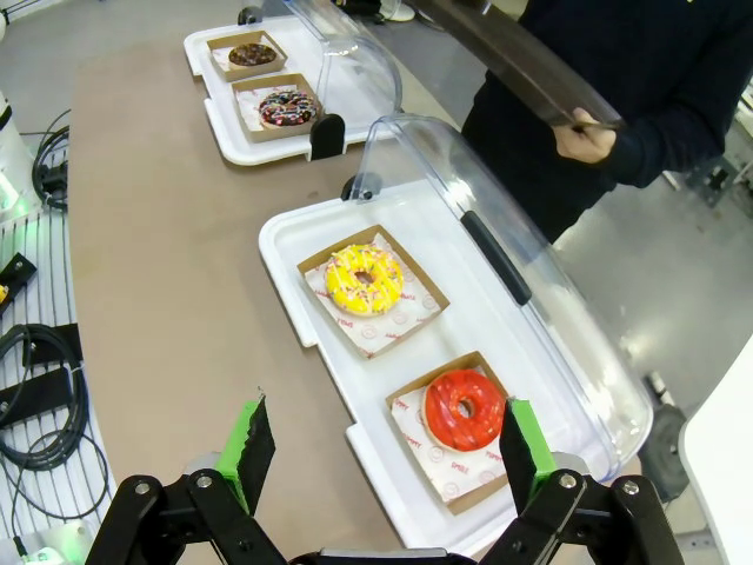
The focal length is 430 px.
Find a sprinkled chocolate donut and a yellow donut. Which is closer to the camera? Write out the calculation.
Sprinkled chocolate donut: pixel (252, 53), depth: about 70.0 cm
Yellow donut: pixel (361, 276), depth: about 50.9 cm
Depths: 50.9 < 70.0
Closer to the camera: yellow donut
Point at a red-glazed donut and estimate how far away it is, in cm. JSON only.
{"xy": [464, 387], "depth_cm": 45.3}
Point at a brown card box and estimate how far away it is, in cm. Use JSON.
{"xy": [474, 359], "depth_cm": 48.1}
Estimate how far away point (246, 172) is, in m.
0.594
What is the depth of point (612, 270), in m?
1.904
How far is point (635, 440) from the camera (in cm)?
30.3
